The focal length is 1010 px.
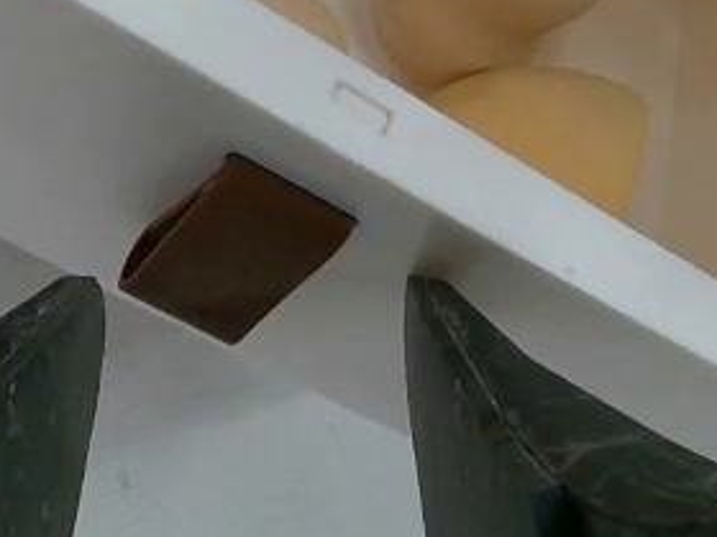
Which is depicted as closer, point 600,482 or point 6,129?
point 600,482

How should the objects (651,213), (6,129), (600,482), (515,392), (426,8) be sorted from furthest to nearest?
(651,213) → (426,8) → (6,129) → (515,392) → (600,482)

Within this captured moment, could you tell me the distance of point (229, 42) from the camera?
0.386 ft

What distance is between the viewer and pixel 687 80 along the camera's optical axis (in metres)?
0.237

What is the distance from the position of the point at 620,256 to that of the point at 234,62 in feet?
0.200

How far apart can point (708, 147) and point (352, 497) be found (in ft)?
0.654

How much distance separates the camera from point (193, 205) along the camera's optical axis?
0.133 meters

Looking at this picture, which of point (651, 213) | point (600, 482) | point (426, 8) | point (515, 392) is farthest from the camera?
point (651, 213)

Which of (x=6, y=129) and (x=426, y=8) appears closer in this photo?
(x=6, y=129)

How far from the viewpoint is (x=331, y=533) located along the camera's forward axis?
1.196 ft

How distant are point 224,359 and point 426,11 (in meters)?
0.192

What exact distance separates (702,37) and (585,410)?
166 millimetres

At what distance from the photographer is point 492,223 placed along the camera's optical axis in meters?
0.132

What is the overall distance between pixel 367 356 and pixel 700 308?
0.052m

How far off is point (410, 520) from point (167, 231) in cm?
27.0

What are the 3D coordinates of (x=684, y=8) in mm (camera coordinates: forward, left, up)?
(239, -77, 62)

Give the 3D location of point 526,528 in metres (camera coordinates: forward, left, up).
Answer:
(0.076, -0.012, -0.019)

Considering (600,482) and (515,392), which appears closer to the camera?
(600,482)

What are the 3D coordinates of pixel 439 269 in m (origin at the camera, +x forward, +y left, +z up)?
(0.141, -0.011, 0.000)

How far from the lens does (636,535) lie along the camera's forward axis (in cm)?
5.3

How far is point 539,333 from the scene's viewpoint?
0.149 m

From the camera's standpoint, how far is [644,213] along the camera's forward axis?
23.2cm

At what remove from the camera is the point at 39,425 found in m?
0.112
